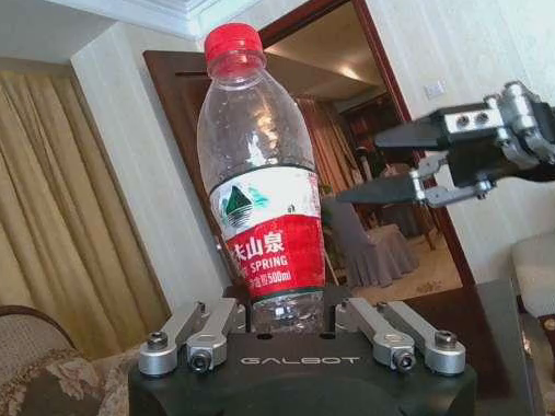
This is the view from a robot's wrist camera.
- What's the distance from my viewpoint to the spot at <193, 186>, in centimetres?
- 223 cm.
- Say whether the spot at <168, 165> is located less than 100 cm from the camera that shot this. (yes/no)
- No.
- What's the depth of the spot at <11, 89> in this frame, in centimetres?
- 252 cm.
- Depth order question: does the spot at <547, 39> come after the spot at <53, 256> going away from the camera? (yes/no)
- No.
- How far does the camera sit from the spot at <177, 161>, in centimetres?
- 224 cm.
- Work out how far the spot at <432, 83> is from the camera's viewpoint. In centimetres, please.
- 236 cm.
